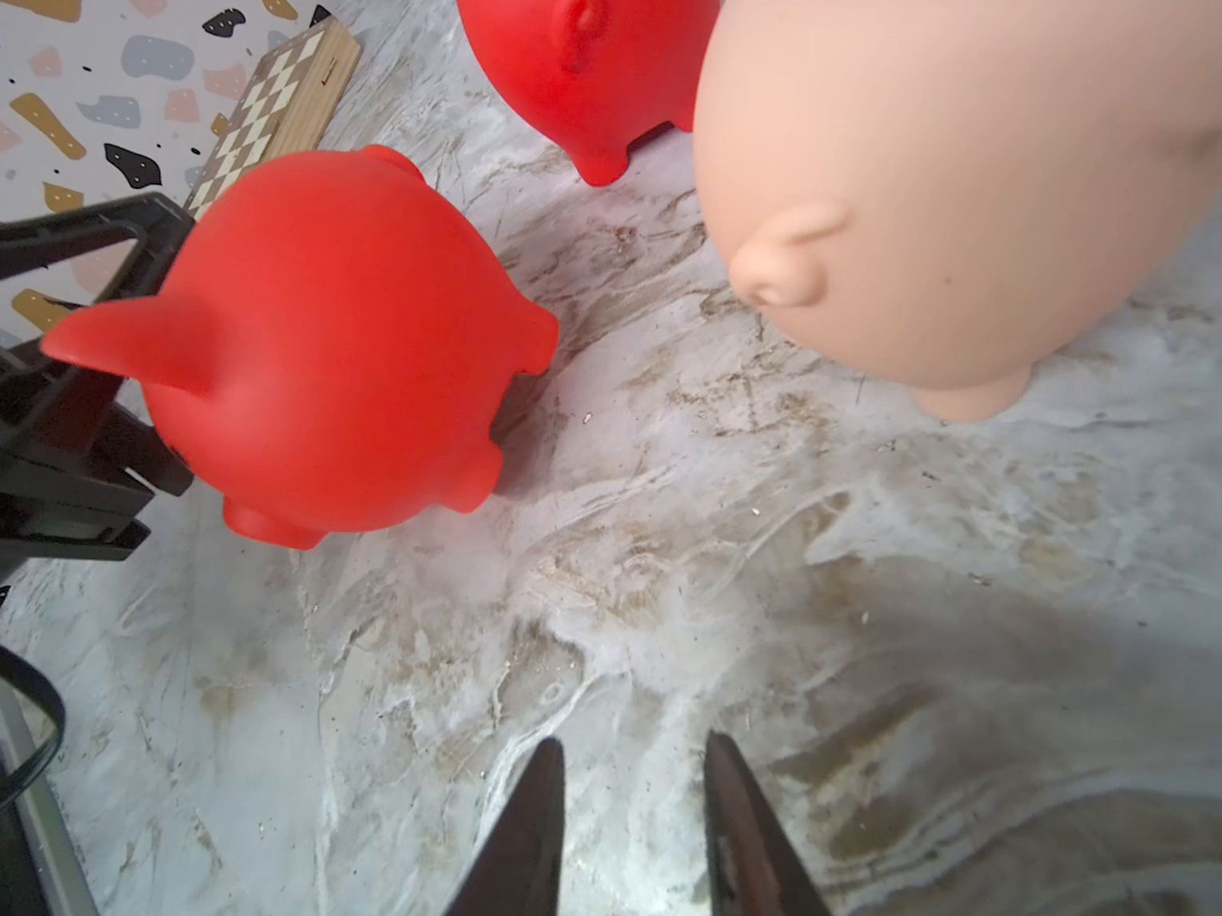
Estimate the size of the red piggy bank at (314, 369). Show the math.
Physical size ≈ 9.8 cm
Opposite edges: (202, 478), (467, 222)
Size in pixels = √((467 − 202)² + (478 − 222)²) = 368 px
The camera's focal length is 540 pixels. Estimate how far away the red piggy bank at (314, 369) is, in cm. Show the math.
Depth = focal length × physical size ÷ size in pixels = 540 × 9.8 ÷ 368 = 14.4 cm
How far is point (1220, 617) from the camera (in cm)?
10.9
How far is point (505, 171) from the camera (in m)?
0.294
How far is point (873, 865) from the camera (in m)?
0.121
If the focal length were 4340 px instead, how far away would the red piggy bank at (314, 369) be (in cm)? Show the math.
Depth = focal length × physical size ÷ size in pixels = 4340 × 9.8 ÷ 368 = 115.6 cm
